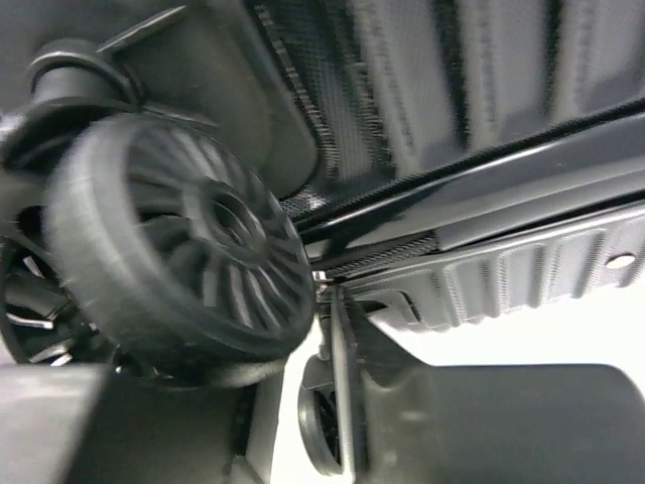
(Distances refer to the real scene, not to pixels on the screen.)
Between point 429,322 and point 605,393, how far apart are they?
19.4 cm

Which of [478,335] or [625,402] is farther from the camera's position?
[478,335]

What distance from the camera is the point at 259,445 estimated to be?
3.79 inches

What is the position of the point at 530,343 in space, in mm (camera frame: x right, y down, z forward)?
(108, 52, 208)

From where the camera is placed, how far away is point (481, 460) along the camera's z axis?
0.096ft

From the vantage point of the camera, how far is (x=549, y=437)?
1.19 inches

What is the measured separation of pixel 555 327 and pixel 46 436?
0.751 ft

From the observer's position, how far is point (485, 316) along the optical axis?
217mm

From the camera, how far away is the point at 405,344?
233 mm

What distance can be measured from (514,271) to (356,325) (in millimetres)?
121

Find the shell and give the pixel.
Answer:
(484,91)

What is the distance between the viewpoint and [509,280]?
0.197 m

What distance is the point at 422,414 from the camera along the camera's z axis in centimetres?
3.9

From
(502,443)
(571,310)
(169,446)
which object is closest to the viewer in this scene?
(502,443)

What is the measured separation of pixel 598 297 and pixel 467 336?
0.069 m

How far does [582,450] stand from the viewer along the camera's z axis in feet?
0.097

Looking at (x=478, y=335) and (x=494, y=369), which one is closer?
(x=494, y=369)

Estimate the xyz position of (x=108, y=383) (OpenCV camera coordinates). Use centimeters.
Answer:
(-2.0, 1.3, 3.7)
